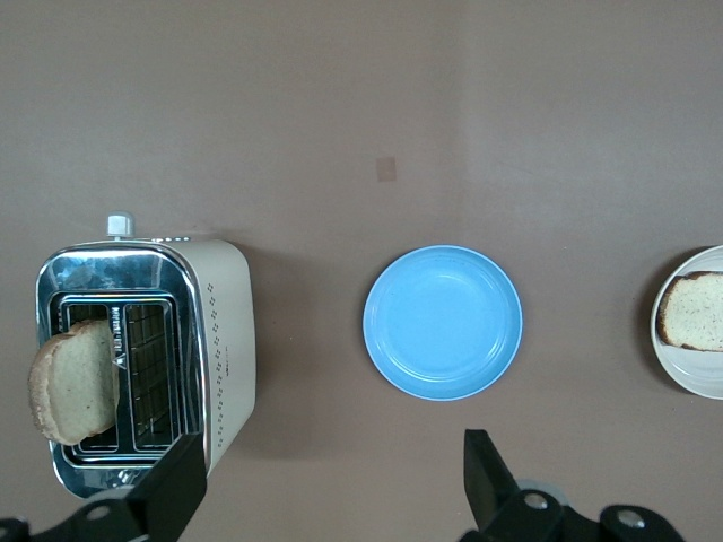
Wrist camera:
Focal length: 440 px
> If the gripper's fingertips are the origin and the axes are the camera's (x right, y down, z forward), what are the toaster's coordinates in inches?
(-6.4, -1.7, 8.9)
